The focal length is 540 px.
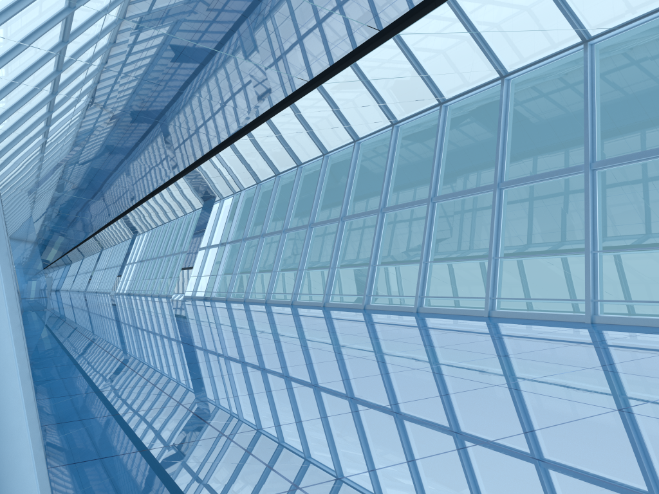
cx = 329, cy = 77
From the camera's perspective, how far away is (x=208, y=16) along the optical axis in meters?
6.83

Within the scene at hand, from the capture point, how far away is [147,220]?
29.9 metres

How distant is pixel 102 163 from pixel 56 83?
231 inches

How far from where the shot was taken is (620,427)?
2.81 m

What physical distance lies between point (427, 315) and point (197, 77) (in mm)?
6015

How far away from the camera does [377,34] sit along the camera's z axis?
7.06 metres

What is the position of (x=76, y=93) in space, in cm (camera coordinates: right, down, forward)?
(-467, 30, 1008)

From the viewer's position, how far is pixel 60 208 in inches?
945

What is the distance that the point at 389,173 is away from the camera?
14.0 m

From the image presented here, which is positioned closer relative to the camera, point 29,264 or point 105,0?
point 105,0

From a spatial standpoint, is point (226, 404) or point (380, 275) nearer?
point (226, 404)

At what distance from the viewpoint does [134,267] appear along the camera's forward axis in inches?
1543

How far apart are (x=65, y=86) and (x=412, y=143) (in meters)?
40.0

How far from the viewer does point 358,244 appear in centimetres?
3918

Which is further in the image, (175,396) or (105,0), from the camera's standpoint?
(105,0)

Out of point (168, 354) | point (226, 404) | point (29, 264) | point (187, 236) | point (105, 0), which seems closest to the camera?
point (226, 404)

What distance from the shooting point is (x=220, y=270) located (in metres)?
22.9

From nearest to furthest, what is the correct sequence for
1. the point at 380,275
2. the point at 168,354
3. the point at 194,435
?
1. the point at 194,435
2. the point at 168,354
3. the point at 380,275

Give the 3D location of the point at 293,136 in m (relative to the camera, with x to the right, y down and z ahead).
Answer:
(-0.85, 1.40, 12.79)

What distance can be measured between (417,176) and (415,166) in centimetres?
91

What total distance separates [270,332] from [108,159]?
817cm

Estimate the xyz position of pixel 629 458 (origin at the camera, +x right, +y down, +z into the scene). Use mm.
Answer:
(1299, 1656, 2363)

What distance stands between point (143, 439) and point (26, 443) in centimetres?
215
